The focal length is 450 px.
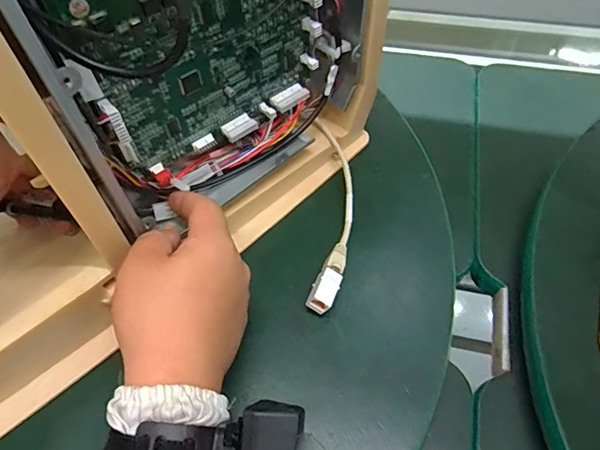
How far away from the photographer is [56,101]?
0.903 ft

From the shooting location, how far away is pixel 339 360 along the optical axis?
1.074ft

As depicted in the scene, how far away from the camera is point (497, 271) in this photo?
42.2cm

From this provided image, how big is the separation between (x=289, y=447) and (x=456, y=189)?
0.327 m

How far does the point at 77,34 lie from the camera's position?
23.9cm

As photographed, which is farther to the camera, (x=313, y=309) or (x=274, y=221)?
(x=274, y=221)

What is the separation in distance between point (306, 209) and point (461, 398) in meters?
0.203

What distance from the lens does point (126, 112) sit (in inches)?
11.82

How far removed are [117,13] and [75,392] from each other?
25.5 cm

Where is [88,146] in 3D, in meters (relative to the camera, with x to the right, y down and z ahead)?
(-0.139, -0.052, 0.296)

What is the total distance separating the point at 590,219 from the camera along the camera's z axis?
0.398 m

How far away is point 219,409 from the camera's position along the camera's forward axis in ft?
0.805

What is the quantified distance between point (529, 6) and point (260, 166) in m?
0.706

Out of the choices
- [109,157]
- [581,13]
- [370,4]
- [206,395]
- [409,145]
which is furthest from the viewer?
[581,13]

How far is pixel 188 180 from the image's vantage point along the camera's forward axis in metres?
0.356

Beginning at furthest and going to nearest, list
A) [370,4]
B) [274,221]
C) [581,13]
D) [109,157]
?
[581,13] → [274,221] → [370,4] → [109,157]

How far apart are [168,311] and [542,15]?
872 mm

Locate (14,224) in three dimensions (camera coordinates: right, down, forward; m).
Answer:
(-0.238, 0.000, 0.375)

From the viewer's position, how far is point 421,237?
15.26 inches

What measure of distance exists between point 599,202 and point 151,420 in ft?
1.331

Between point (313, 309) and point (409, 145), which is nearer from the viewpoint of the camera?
point (313, 309)

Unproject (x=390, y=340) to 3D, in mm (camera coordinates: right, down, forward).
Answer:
(67, 86, 336)

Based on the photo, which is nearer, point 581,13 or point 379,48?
point 379,48
